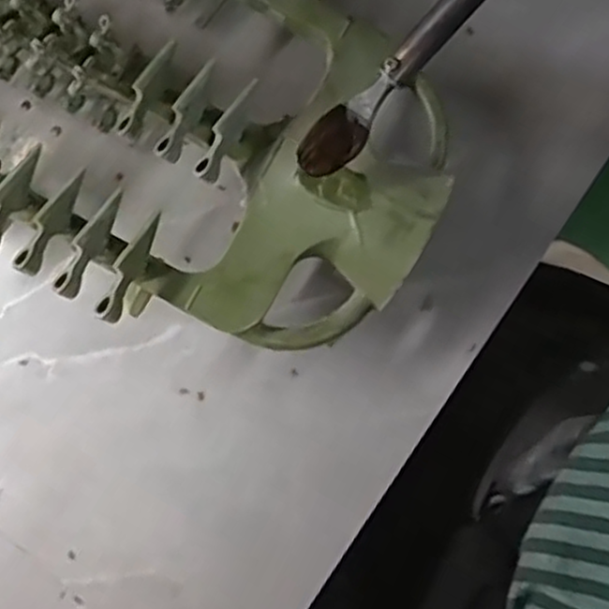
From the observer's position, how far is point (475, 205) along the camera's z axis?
0.423m

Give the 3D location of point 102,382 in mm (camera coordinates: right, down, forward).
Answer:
(-111, 41, 415)

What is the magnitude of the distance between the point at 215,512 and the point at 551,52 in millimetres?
331

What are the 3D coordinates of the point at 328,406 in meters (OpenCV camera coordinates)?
(0.013, 0.053, 0.413)

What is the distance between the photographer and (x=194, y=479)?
0.411 m

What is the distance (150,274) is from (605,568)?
257 mm

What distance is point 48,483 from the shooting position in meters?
0.410

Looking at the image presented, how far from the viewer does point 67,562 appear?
1.344 ft

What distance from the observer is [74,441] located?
410 millimetres

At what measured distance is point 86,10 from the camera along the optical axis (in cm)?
43.9

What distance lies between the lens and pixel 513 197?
423mm

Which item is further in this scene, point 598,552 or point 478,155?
point 478,155

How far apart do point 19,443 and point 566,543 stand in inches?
11.34

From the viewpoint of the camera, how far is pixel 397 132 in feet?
1.385

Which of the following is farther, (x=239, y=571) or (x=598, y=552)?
(x=239, y=571)

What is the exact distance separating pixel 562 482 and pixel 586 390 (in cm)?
7.9

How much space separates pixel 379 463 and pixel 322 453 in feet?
0.102

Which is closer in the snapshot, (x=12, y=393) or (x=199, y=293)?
(x=199, y=293)

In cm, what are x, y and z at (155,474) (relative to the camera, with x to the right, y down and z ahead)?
(-7.9, 8.8, 41.0)

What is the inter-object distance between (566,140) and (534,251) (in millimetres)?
70

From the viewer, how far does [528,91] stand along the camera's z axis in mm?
426
